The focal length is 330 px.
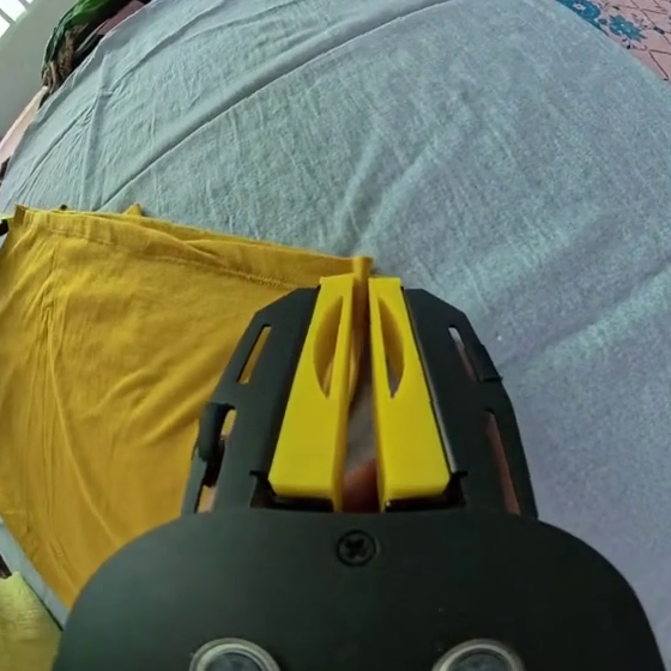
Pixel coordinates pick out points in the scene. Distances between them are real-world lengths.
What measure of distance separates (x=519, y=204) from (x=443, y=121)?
88 millimetres

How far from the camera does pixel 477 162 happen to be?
0.192 meters

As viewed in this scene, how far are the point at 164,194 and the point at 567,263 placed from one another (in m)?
0.343

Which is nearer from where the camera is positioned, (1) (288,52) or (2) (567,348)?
(2) (567,348)

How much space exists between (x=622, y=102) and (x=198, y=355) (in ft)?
1.253

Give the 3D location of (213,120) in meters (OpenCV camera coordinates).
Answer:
(-0.129, -0.215, 0.285)

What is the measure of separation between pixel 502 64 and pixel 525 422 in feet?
0.912

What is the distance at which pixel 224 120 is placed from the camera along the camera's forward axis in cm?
28.0

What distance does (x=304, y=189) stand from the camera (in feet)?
0.762

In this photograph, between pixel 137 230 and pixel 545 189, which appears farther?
pixel 137 230

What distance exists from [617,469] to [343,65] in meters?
0.380

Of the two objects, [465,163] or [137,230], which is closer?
[465,163]

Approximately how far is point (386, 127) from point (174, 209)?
202mm

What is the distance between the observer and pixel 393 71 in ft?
0.747

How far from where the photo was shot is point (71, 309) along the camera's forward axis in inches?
11.43

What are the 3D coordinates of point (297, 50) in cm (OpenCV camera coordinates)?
(-4.6, -29.5, 27.0)

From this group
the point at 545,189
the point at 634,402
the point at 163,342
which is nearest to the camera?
the point at 634,402

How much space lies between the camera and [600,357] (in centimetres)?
15.1

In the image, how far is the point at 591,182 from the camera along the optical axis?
164mm

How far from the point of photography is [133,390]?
238 millimetres

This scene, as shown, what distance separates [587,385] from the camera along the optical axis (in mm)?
152

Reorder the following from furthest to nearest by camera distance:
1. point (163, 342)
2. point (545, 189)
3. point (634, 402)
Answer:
1. point (163, 342)
2. point (545, 189)
3. point (634, 402)

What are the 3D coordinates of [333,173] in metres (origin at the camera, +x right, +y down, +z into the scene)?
(-0.003, -0.119, 0.227)
